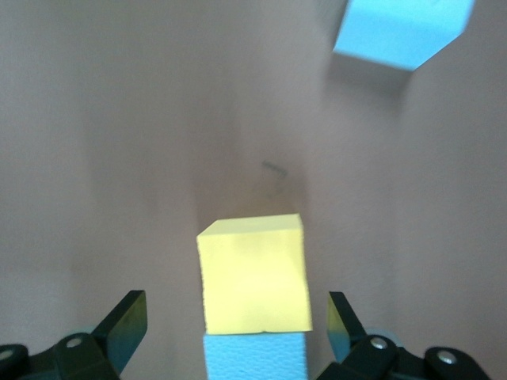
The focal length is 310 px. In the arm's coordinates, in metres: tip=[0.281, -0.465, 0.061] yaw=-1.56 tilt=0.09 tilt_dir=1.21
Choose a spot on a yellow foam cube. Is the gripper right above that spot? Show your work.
Yellow foam cube: pixel (252, 256)
Where the gripper would land: (240, 299)
Error right in the picture ≈ 0.007 m
Error up in the picture ≈ 0.025 m
Picture right, in the arm's axes = (cos(yaw), sin(yaw)) = (cos(-1.56), sin(-1.56)) = (0.011, -1.000)
Picture up, in the arm's axes = (-sin(yaw), cos(yaw)) = (1.000, 0.011)
Move = error right × picture right + error up × picture up = 0.007 × (0.011, -1.000) + 0.025 × (1.000, 0.011) = (0.025, -0.007) m
Goal = tip + move = (0.281, -0.465) + (0.025, -0.007) = (0.306, -0.472) m
Length of the move = √(0.025² + (-0.007)²) = 0.026 m
Lined up (within 0.02 m)? 0.026 ≥ 0.02, so no
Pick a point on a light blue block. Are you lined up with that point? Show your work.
Light blue block: pixel (397, 33)
Where the gripper would land: (240, 299)
Error right in the picture ≈ 0.093 m
Error up in the picture ≈ 0.152 m
Picture right, in the arm's axes = (cos(yaw), sin(yaw)) = (cos(-1.56), sin(-1.56)) = (0.011, -1.000)
Picture up, in the arm's axes = (-sin(yaw), cos(yaw)) = (1.000, 0.011)
Move = error right × picture right + error up × picture up = 0.093 × (0.011, -1.000) + 0.152 × (1.000, 0.011) = (0.153, -0.091) m
Goal = tip + move = (0.281, -0.465) + (0.153, -0.091) = (0.434, -0.556) m
Length of the move = √(0.153² + (-0.091)²) = 0.178 m
Lined up (within 0.02 m)? 0.178 ≥ 0.02, so no
